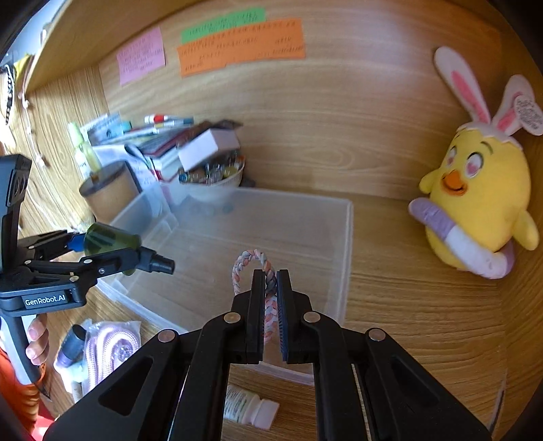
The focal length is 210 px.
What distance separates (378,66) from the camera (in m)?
0.184

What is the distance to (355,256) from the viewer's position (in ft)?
0.757

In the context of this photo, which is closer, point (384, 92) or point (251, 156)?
point (384, 92)

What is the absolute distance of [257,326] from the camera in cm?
7.4

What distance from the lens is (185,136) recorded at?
263mm

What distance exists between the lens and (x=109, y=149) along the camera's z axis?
24.0 cm

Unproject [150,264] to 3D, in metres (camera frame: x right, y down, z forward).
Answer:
(-0.103, 0.034, 0.163)

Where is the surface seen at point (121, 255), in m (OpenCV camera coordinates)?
(-0.118, 0.024, 0.138)

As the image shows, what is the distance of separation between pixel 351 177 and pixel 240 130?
0.194 meters

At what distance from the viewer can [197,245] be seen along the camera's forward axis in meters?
0.269

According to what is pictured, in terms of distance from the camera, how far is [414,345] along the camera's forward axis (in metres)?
0.139

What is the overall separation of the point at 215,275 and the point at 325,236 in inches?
5.25

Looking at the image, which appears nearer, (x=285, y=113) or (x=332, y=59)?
(x=332, y=59)

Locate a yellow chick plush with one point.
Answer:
(481, 196)

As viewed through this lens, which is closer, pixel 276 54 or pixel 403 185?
pixel 276 54

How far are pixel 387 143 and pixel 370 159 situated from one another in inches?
1.45

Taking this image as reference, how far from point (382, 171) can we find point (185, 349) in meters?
0.327

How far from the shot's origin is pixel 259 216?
0.248m
